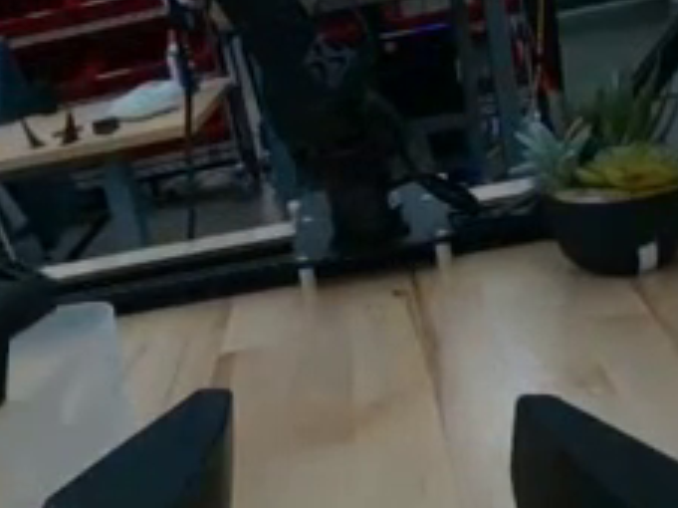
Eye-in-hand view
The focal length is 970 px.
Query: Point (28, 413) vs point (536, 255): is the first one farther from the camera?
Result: no
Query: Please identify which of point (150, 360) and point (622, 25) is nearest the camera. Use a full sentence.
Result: Of point (150, 360) and point (622, 25), the camera is closer to point (150, 360).
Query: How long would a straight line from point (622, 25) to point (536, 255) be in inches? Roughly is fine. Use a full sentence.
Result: The real-world distance between point (622, 25) and point (536, 255) is approximately 159 inches.
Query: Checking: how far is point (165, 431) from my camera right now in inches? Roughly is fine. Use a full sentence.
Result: From the lens, point (165, 431) is about 4 inches away.
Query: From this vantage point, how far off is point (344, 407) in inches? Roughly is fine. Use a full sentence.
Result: Point (344, 407) is at a depth of 22 inches.
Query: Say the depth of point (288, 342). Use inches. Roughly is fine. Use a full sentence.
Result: The distance between the camera and point (288, 342) comes out to 26 inches.
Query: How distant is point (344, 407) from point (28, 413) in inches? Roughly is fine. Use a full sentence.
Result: From point (28, 413) to point (344, 407) it is 7 inches.
